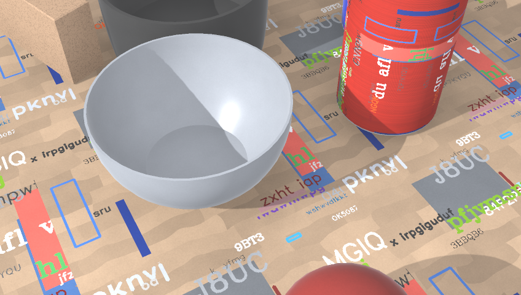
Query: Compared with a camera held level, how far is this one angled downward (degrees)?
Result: 49 degrees.
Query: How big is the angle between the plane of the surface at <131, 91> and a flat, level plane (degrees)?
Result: 69 degrees.
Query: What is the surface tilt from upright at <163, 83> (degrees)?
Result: 24 degrees.
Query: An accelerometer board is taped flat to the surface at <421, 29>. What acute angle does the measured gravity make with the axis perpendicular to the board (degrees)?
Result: 90 degrees.
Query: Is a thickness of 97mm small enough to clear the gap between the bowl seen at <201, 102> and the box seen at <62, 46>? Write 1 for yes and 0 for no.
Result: 0
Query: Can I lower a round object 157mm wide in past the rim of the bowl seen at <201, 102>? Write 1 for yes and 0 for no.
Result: 0
